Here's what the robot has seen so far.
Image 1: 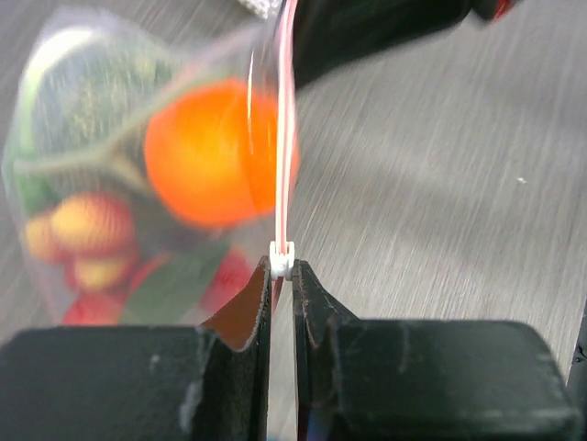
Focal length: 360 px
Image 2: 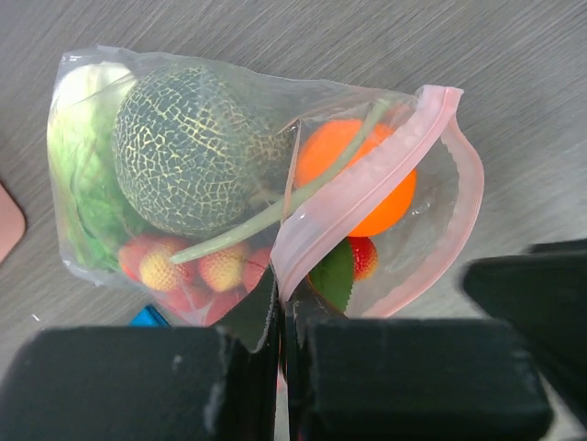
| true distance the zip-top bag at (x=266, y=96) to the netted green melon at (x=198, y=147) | 0.123 meters |
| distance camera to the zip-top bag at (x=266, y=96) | 0.297 meters |
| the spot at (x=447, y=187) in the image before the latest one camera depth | 0.374 meters |
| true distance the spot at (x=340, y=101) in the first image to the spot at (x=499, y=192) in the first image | 0.194 meters |
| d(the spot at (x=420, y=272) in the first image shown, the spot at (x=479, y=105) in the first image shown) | 0.207 meters |
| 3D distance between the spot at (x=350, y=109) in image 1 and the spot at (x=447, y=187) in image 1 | 0.132 meters |
